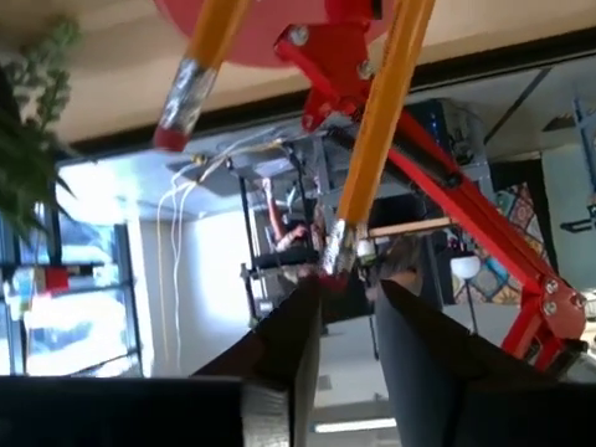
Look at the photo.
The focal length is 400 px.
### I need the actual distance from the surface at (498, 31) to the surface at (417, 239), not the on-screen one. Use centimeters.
301.0 cm

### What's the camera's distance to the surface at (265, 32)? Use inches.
9.3 in

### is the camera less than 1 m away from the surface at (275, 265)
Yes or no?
no

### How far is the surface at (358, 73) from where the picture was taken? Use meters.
0.196 m

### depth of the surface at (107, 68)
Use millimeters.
293 mm

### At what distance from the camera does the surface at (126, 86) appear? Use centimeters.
32.1 cm

